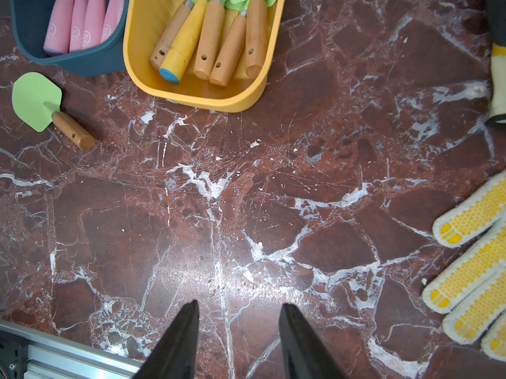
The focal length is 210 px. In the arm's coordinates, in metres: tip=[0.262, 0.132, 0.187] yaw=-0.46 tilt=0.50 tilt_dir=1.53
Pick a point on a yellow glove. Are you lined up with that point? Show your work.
Yellow glove: pixel (482, 282)
Where the gripper would land: (270, 231)
Offset right in the image ≈ 0.221 m
Offset up in the image ≈ -0.039 m
Image right, in the arm's axes = (cos(yaw), sin(yaw)) = (cos(-0.46), sin(-0.46)) = (0.896, -0.444)
Image up, in the arm's axes = (-sin(yaw), cos(yaw)) = (0.444, 0.896)
Move = offset right * image right + offset up * image up = 0.221 * (0.896, -0.444) + (-0.039) * (0.444, 0.896) = (0.181, -0.133) m
Goal = tip + move = (0.262, 0.132) + (0.181, -0.133) = (0.443, -0.001) m
Distance to move = sqrt(0.181^2 + (-0.133)^2) = 0.225 m
Lined up (within 0.02 m)? 0.225 >= 0.02, so no
